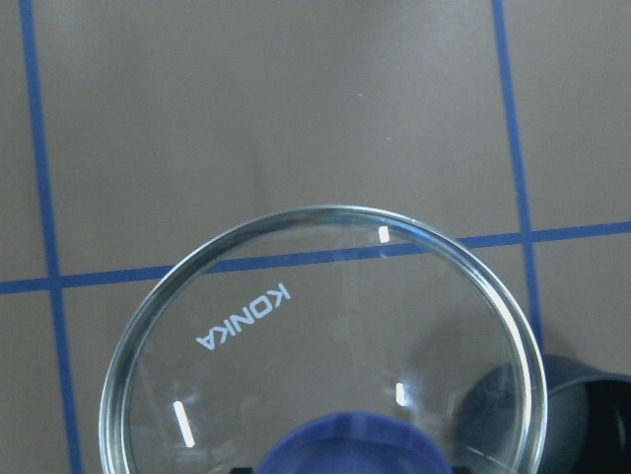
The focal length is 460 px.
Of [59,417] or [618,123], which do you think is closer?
[59,417]

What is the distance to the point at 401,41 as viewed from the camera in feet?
1.296

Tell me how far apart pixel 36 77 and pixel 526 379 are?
1.358 ft

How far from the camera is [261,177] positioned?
387 millimetres

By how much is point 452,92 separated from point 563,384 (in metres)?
0.249

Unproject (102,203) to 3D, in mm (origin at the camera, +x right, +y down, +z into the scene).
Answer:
(-176, -29, 378)

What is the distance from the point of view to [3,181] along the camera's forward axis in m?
0.372

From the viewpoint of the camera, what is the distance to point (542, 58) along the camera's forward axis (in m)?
0.404

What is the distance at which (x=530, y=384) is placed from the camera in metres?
0.206

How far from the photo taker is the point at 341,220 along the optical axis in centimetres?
20.9

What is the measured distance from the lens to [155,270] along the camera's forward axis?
0.382 meters

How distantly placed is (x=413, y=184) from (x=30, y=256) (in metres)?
0.325

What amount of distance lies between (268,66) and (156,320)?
0.863ft

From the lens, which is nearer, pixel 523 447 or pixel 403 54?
pixel 523 447

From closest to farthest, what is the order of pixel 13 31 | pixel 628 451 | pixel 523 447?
1. pixel 523 447
2. pixel 13 31
3. pixel 628 451

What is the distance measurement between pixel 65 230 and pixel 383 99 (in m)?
0.288

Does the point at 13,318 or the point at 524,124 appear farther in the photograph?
the point at 524,124

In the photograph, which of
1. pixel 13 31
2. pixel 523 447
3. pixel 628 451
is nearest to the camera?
pixel 523 447

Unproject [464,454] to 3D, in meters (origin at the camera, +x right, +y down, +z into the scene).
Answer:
(0.077, 0.112, 0.236)

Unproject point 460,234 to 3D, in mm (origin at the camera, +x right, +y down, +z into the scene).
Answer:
(127, -4, 400)

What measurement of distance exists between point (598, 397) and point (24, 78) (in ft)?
1.841

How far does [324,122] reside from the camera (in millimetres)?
391

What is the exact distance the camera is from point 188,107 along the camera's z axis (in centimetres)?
38.3
